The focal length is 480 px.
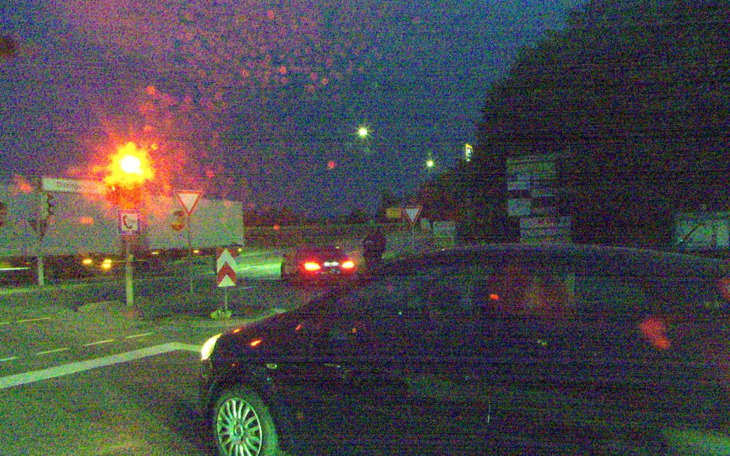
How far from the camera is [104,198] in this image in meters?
23.8

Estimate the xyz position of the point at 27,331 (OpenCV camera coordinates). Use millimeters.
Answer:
(-6015, 1777, 8684)

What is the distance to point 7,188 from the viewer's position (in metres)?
20.2

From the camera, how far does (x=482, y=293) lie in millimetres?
2404

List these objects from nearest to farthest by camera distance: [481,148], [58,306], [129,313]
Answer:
[129,313] → [58,306] → [481,148]

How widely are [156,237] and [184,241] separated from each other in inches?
74.0

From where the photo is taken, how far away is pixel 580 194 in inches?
811

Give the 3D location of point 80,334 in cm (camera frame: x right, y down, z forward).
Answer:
(-485, 174, 828)

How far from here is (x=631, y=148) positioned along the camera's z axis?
63.0 ft

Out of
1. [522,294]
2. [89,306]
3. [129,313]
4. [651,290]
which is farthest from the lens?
[89,306]

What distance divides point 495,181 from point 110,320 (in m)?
21.4

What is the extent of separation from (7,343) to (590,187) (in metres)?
20.4

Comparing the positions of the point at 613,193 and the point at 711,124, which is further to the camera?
the point at 613,193

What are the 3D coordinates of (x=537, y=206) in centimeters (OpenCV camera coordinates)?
(941, -111, 2623)

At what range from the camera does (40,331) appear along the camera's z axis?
8.60m

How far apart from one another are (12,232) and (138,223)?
12.0 m

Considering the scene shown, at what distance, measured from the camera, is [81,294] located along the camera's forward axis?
49.6ft

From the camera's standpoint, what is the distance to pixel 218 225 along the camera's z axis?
30272mm

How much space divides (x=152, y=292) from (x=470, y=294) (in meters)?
14.6

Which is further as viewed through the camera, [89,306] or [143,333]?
[89,306]

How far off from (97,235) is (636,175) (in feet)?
83.1

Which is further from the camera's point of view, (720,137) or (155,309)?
(720,137)

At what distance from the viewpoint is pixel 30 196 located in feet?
68.6
